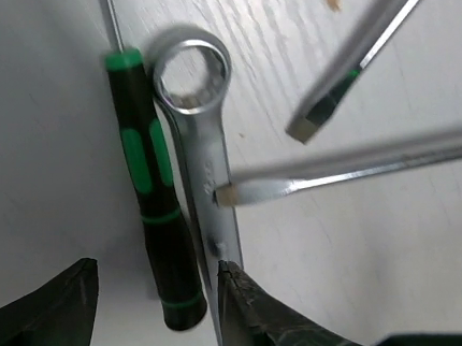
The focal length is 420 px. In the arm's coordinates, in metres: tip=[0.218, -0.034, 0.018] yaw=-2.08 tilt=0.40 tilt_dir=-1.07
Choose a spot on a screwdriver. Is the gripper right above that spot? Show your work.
Screwdriver: pixel (171, 250)
Where the gripper would land: (156, 269)
Gap right in the image ≈ 0.004 m
Gap up in the image ≈ 0.010 m
Image right, in the arm's axes = (cos(yaw), sin(yaw)) = (cos(-2.08), sin(-2.08)) = (-0.487, -0.873)
Image up, in the arm's axes = (-sin(yaw), cos(yaw)) = (0.873, -0.487)
Move = gap right × image right + gap up × image up = 0.004 × (-0.487, -0.873) + 0.010 × (0.873, -0.487) = (0.007, -0.008) m
Goal = tip + move = (0.218, -0.034) + (0.007, -0.008) = (0.225, -0.042) m
Length of the move = √(0.007² + (-0.008)²) = 0.011 m
Lined up (within 0.02 m)? 0.011 < 0.02, so yes
